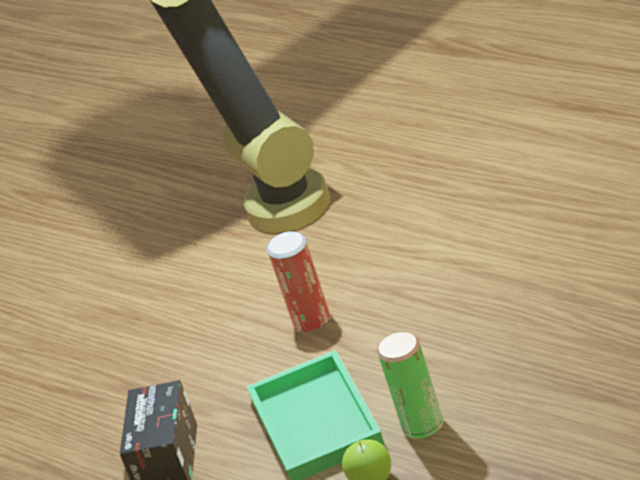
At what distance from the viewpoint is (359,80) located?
11.905ft

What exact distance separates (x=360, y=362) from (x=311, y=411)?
105 mm

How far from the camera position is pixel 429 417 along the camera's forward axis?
9.468ft

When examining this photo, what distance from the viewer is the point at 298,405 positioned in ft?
9.906

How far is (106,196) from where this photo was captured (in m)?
3.552

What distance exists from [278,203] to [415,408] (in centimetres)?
56.6

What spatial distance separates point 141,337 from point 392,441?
476mm

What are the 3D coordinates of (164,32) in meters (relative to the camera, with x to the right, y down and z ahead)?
(-0.258, -0.345, 3.916)

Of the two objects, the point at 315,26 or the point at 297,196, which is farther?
the point at 315,26

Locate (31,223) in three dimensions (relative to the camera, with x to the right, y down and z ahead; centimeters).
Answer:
(-43.4, -2.5, 354.7)

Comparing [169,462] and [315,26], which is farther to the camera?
[315,26]

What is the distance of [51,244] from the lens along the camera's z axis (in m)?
3.485

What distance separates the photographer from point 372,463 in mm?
2824

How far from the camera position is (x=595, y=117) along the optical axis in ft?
11.074

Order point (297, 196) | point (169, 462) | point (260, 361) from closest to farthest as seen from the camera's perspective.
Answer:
point (169, 462), point (260, 361), point (297, 196)

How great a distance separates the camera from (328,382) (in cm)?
304.1

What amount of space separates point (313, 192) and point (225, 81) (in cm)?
23.5
